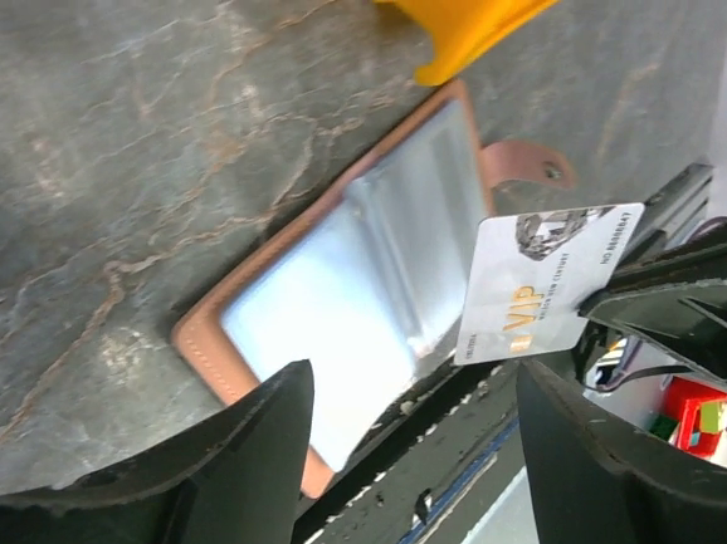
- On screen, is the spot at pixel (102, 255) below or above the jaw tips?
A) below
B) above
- B
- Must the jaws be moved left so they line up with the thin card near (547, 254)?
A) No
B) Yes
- A
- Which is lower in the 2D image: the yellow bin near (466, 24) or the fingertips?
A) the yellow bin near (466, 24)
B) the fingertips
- B
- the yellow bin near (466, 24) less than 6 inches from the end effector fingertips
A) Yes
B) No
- A
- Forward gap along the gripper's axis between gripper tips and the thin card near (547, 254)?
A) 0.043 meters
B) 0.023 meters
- A
